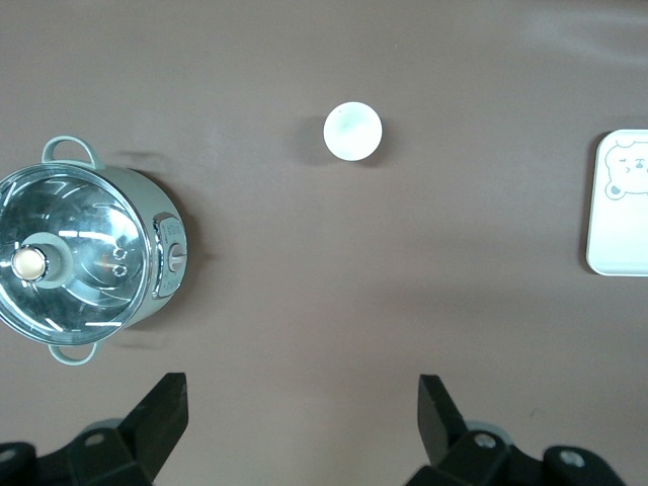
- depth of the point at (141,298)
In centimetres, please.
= 51.4
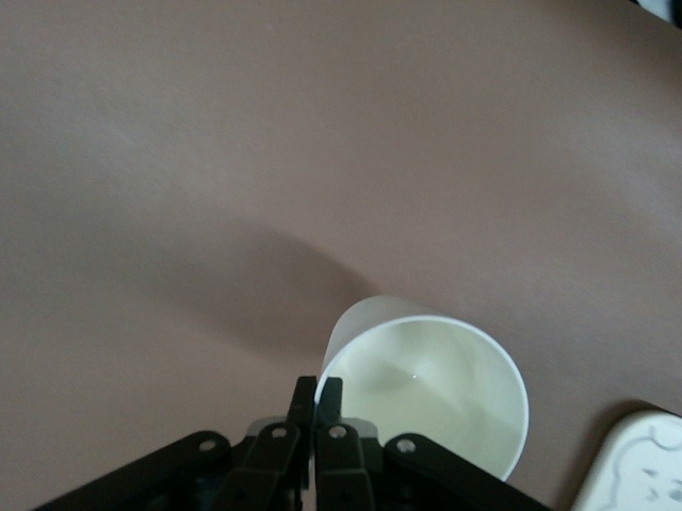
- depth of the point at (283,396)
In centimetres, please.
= 26.5
